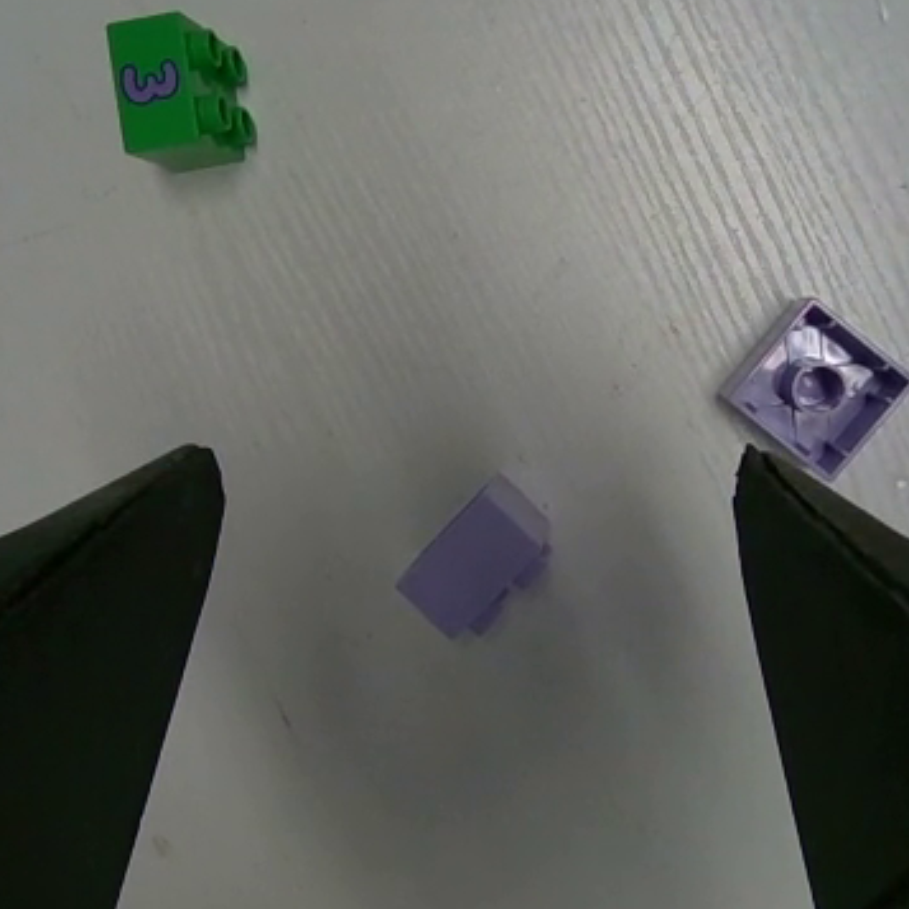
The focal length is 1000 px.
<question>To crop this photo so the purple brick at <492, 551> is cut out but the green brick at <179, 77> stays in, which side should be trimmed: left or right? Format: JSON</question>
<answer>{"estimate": "right"}</answer>
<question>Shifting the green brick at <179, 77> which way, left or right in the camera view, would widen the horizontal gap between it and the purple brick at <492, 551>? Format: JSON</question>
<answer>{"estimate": "left"}</answer>
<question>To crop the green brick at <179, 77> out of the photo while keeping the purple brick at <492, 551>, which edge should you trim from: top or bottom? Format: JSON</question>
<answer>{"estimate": "top"}</answer>
